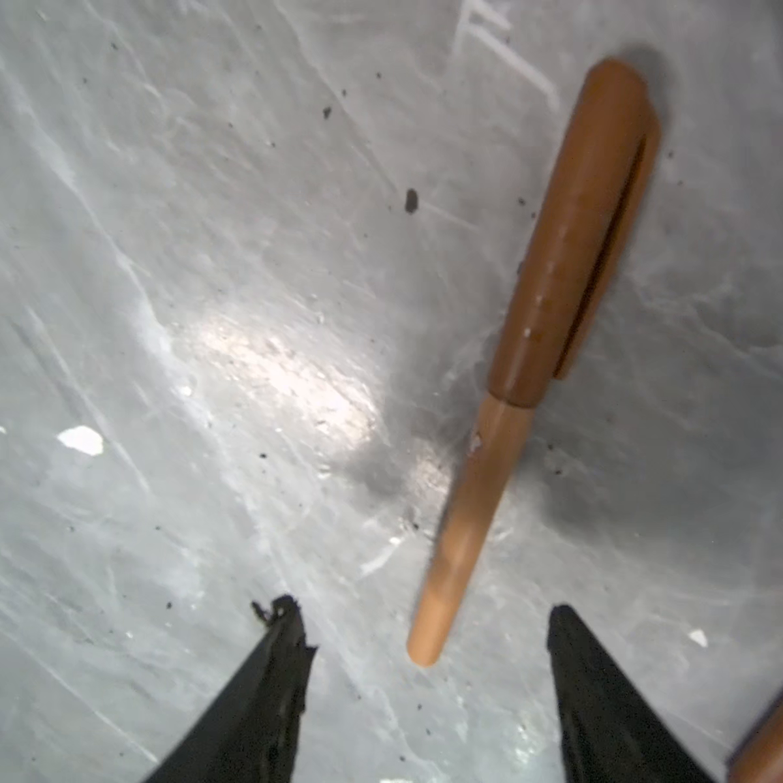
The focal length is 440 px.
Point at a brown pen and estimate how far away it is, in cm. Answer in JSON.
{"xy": [606, 158], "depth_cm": 7.7}
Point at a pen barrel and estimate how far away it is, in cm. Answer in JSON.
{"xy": [497, 438], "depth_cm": 9.6}
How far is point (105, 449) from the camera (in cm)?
12.3
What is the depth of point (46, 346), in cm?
11.4
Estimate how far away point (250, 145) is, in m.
0.092
